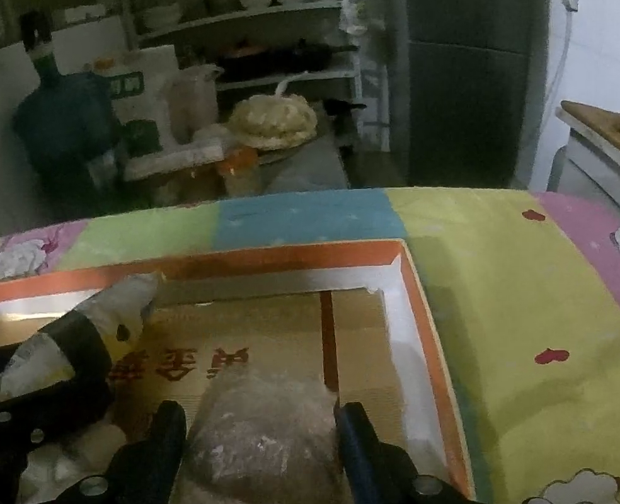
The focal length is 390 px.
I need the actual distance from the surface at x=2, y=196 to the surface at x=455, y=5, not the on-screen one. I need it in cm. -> The segment joining the surface at x=2, y=196 and the surface at x=455, y=5 has a length of 174.4cm.
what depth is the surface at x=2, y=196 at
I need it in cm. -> The camera sees the surface at x=2, y=196 at a depth of 71.5cm.
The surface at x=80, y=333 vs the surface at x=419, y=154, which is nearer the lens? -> Out of the surface at x=80, y=333 and the surface at x=419, y=154, closest to the camera is the surface at x=80, y=333.
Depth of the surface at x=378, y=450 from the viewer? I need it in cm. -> Looking through the camera, the surface at x=378, y=450 is about 8.5cm away.
